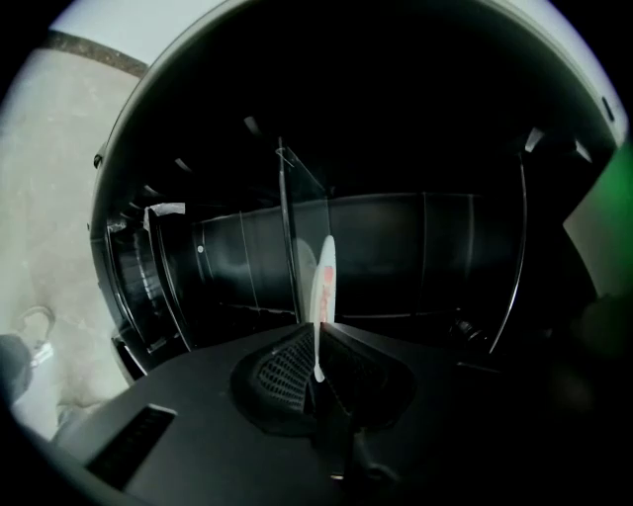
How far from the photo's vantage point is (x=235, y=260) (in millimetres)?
401

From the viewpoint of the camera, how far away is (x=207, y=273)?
43.6cm

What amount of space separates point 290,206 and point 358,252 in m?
0.239

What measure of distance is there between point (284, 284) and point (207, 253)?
28.1 cm

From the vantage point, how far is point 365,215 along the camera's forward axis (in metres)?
0.296

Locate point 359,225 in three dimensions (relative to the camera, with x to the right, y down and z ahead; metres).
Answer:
(0.091, -0.057, 0.303)

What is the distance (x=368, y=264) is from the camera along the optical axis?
31.8cm

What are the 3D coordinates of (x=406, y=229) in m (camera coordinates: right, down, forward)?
(0.187, -0.048, 0.282)

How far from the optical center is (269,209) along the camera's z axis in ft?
1.129

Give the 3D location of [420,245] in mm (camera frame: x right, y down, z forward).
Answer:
(225, -16, 283)

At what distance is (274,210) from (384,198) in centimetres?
24.7

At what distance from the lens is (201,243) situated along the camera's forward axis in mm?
414

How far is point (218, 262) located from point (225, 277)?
0.169 feet

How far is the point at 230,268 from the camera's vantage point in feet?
1.355

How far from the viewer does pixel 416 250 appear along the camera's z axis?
0.287 meters

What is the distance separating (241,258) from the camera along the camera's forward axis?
395mm
